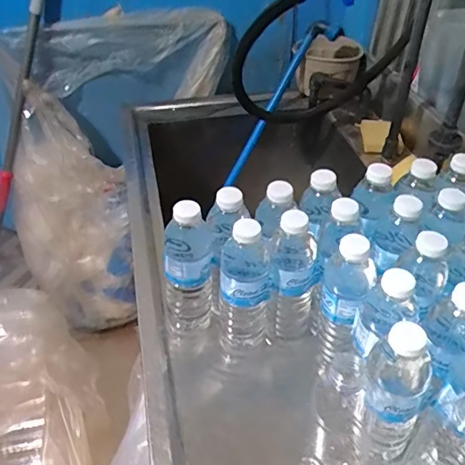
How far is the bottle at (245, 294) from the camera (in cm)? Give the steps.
Edge pixels: (242, 218), (242, 355)
True span ≈ 17.1 cm
Span in the image = 355 − 218 = 137 px
Focal length ≈ 480 px
Distance = focal length × true span / span in the image = 480 × 17.1 / 137 = 59.9 cm
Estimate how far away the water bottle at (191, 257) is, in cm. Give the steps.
Edge pixels: (187, 199), (187, 331)
True span ≈ 17.0 cm
Span in the image = 331 − 199 = 132 px
Distance = focal length × true span / span in the image = 480 × 17.0 / 132 = 61.8 cm
